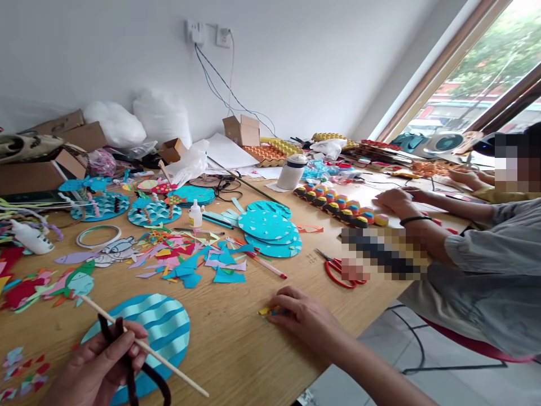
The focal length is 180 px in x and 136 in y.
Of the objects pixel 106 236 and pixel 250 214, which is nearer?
pixel 106 236

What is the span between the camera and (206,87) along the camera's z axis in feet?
3.06

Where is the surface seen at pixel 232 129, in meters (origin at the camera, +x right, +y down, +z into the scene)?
(-0.230, -0.583, 1.031)

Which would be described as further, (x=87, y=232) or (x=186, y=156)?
(x=186, y=156)

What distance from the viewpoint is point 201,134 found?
98.3 cm

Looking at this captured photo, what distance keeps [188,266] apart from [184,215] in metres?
0.21

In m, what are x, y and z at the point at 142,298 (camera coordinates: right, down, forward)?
(-0.216, 0.218, 0.257)

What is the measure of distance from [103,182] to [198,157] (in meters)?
0.34

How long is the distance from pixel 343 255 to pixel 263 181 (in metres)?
0.49

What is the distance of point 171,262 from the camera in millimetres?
338

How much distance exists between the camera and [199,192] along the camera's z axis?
57.2 centimetres

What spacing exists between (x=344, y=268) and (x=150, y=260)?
1.423ft

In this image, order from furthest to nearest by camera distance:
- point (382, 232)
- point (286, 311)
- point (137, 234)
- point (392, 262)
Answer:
point (382, 232), point (392, 262), point (137, 234), point (286, 311)

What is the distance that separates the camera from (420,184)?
3.849ft

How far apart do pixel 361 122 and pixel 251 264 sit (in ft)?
8.27

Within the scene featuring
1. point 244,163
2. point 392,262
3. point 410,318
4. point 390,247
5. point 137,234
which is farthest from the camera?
point 410,318

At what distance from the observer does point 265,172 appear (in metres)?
0.93

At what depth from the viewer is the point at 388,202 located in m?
0.74

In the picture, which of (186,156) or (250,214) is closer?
(250,214)

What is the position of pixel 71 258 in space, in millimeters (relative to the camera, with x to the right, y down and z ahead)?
(-416, 157, 281)

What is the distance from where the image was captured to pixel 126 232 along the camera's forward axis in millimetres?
374

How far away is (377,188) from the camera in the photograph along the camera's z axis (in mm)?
1006

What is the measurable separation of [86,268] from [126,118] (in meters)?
0.80
